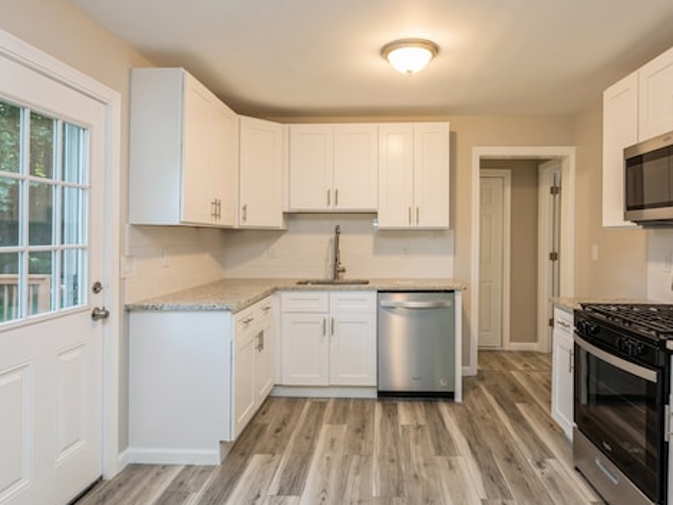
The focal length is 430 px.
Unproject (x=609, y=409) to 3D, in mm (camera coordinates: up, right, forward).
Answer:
(-756, 1319, 2021)

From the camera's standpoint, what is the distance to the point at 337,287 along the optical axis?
137 inches

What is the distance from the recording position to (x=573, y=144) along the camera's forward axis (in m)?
3.77

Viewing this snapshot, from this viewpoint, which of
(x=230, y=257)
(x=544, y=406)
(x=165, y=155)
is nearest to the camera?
(x=165, y=155)

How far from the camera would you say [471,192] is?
3888 millimetres

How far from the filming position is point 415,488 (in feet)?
7.43

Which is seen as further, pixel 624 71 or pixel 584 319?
pixel 624 71

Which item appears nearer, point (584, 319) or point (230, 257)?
point (584, 319)

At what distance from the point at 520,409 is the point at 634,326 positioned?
1676mm

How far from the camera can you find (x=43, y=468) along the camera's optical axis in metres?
2.05

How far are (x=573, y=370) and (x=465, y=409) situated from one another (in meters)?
1.01

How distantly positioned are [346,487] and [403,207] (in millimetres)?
2198

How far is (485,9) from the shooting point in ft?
6.47

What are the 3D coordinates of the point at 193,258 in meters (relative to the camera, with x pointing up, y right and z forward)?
(-0.04, -1.11, 3.43)

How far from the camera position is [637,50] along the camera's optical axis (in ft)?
7.70

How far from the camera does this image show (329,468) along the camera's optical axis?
8.19ft

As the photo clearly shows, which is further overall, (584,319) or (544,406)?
(544,406)

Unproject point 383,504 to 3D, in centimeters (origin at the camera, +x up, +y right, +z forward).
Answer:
(-123, 24, 214)

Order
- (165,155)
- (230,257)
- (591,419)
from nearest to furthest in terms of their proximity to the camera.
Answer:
(591,419) < (165,155) < (230,257)

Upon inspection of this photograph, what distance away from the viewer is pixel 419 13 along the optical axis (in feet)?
6.69

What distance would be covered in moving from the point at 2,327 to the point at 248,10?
175 centimetres

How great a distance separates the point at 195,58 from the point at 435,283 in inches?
96.2

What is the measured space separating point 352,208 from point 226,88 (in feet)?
4.56
